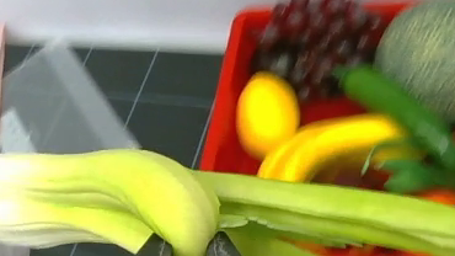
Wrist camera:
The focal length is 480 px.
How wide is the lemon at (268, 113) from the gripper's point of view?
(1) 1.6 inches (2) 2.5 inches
2
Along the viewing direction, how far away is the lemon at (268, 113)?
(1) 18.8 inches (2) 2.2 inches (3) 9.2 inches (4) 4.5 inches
1
